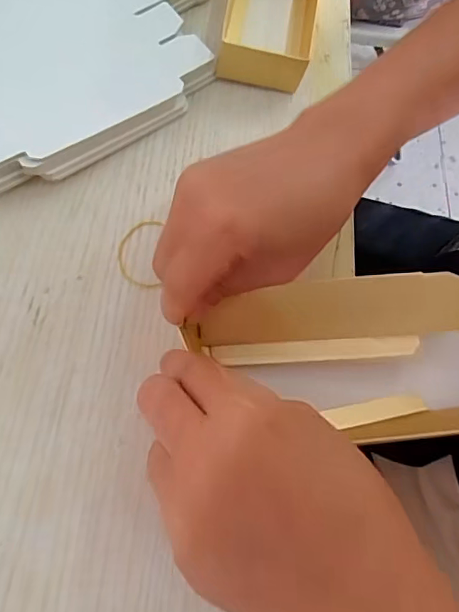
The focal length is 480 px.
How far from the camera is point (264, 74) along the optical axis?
278mm

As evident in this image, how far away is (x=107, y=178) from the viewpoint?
10.50 inches

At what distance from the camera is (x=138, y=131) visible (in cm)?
26.9

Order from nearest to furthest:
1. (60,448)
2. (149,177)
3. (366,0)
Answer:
(60,448), (149,177), (366,0)

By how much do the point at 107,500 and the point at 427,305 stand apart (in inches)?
6.84

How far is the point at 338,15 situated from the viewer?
1.040 feet

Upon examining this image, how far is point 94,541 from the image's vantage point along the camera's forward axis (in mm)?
225

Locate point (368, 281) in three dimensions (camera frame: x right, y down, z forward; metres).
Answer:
(0.068, -0.015, 0.245)

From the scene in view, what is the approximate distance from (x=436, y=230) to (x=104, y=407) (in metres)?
0.34

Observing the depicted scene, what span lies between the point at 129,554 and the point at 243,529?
0.280 feet

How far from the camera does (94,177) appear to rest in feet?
0.87

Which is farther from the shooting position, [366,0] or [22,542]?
[366,0]

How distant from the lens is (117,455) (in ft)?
0.77

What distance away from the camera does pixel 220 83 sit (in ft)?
0.95

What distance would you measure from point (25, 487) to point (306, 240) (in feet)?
0.53

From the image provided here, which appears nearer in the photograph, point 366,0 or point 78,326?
point 78,326

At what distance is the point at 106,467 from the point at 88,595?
4.5 centimetres

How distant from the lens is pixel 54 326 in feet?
0.80

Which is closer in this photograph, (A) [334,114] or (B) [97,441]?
(A) [334,114]

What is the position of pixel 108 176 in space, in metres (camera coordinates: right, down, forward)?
(-0.071, -0.076, 0.268)

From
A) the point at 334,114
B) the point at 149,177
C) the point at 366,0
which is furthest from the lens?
the point at 366,0

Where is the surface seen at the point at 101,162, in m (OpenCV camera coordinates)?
(-0.075, -0.085, 0.267)

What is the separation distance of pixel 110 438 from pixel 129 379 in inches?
1.03
